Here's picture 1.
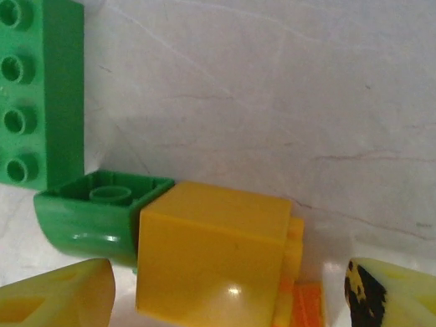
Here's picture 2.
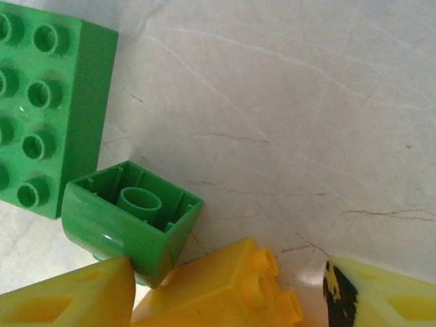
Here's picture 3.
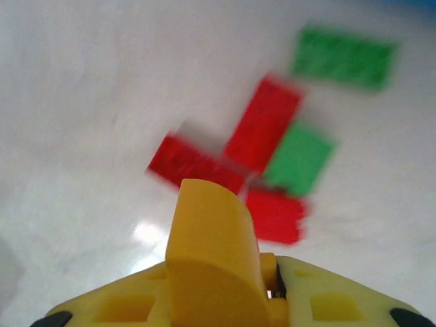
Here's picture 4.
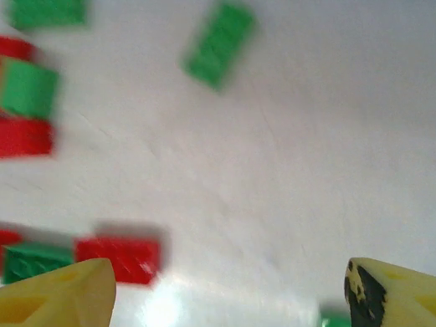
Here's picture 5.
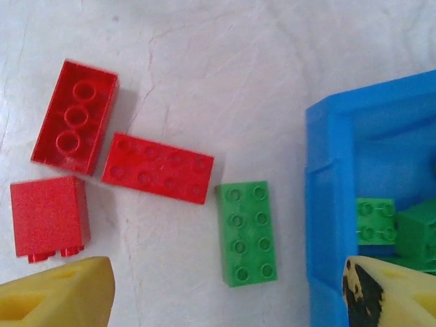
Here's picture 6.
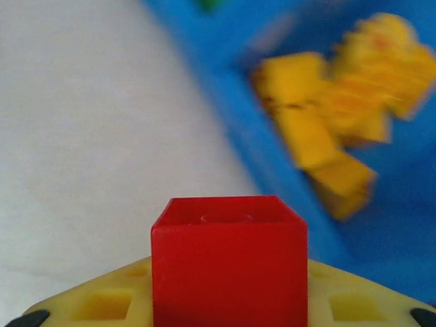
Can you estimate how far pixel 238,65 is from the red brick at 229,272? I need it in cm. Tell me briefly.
roughly 14.9 centimetres

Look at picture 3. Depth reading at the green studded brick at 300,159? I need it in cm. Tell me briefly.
Approximately 20.9 centimetres.

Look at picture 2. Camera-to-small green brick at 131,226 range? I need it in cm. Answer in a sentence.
It's about 8.8 centimetres away.

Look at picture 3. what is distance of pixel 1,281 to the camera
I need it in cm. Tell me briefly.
Depth: 28.0 centimetres.

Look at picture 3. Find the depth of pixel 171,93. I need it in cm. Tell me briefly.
About 24.7 centimetres from the camera.

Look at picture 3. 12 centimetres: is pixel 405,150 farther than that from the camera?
Yep.

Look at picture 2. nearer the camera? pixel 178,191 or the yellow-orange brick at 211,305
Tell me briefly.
The yellow-orange brick at 211,305.

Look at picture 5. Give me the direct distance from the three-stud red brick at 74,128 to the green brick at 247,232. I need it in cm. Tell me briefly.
approx 12.2 centimetres

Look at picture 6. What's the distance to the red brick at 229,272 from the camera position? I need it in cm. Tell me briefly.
Roughly 6.0 centimetres from the viewpoint.

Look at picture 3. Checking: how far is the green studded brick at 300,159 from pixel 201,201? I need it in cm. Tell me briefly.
About 13.8 centimetres apart.

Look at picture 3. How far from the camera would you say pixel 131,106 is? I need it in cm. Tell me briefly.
Roughly 25.2 centimetres from the viewpoint.

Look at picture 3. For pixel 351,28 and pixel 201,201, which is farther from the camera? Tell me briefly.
Pixel 351,28.

